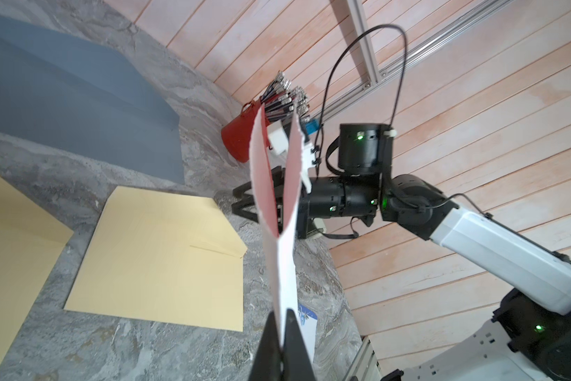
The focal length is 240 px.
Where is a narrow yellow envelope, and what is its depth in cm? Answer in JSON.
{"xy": [161, 270], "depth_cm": 27.8}
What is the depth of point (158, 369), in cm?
23.4
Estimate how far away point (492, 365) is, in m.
0.342
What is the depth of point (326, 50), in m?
0.667
